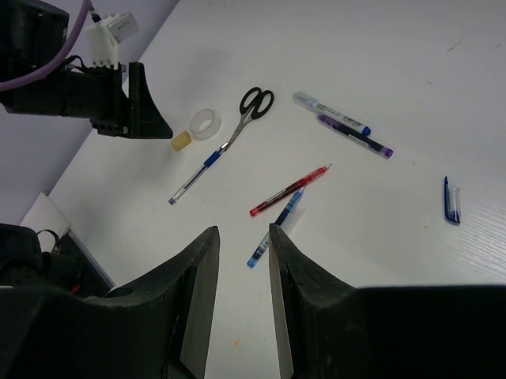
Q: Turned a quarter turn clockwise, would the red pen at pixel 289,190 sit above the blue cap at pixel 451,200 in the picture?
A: yes
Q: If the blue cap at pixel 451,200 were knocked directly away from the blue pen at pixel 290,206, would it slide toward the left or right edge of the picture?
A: right
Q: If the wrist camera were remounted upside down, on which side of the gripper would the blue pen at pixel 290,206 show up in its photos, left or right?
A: left
